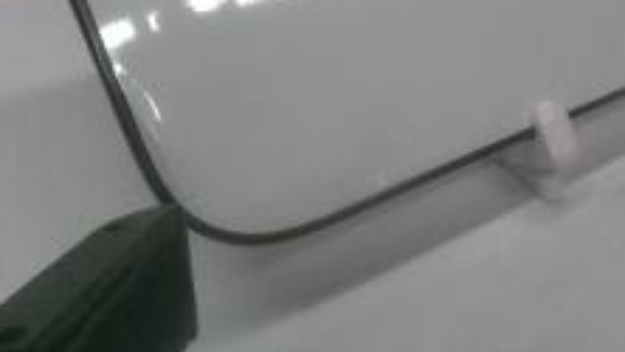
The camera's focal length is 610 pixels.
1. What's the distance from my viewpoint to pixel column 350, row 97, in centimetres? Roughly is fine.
approx. 18 cm
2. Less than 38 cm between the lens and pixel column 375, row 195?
yep
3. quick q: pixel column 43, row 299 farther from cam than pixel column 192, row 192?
nope
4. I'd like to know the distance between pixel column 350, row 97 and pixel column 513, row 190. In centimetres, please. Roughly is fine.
approx. 8 cm
